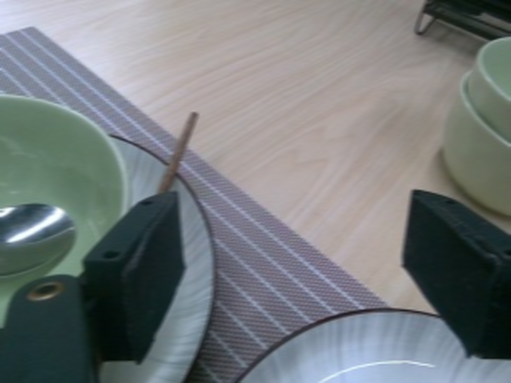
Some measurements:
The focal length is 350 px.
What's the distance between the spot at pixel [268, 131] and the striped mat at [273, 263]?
I'd say 11.3 centimeters.
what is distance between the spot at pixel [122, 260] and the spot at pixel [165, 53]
Roughly 29.4 centimeters.
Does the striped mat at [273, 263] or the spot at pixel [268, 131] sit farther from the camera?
I think the spot at pixel [268, 131].
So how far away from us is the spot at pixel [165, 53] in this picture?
Maybe 31.8 centimeters.
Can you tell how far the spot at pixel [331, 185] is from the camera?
Roughly 24.1 centimeters.
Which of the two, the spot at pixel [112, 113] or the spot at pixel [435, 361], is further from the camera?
The spot at pixel [112, 113] is the more distant one.
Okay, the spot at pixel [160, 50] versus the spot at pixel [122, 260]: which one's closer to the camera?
Going with the spot at pixel [122, 260].
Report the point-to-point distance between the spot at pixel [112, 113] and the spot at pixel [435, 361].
Around 25.1 centimeters.
